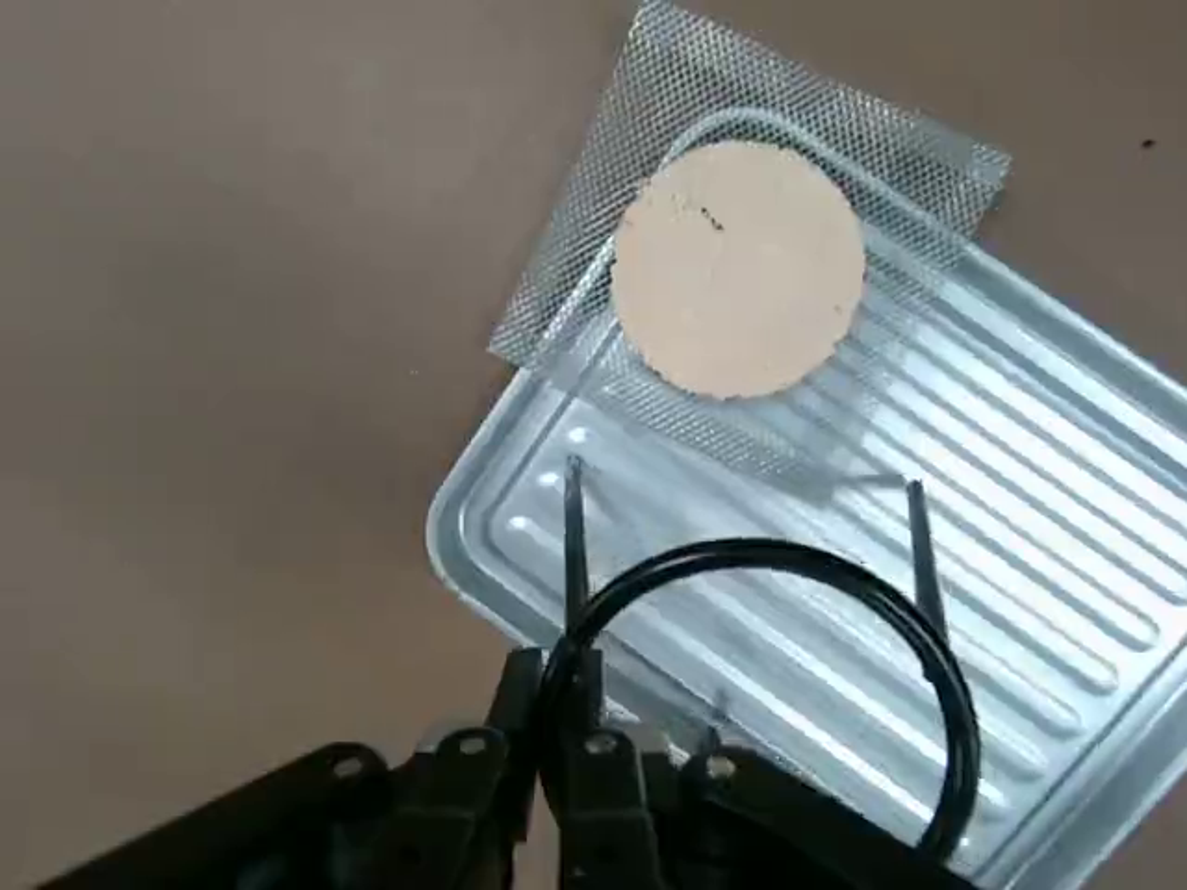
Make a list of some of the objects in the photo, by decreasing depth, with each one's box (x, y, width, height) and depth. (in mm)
1. metal baking tray: [428, 247, 759, 641]; 241 mm
2. beige round disc: [612, 141, 252, 258]; 239 mm
3. metal wire mesh: [491, 0, 518, 478]; 238 mm

